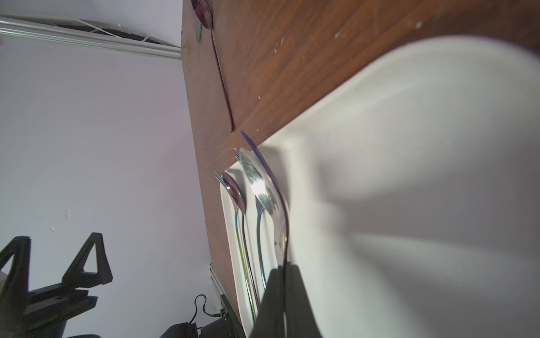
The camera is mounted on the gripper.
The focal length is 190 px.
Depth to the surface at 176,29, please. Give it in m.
0.621 m
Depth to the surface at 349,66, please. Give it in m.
0.085 m
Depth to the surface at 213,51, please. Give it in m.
0.272 m
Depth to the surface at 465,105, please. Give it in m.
0.052 m
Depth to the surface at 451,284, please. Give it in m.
0.064 m
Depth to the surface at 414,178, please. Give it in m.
0.067 m
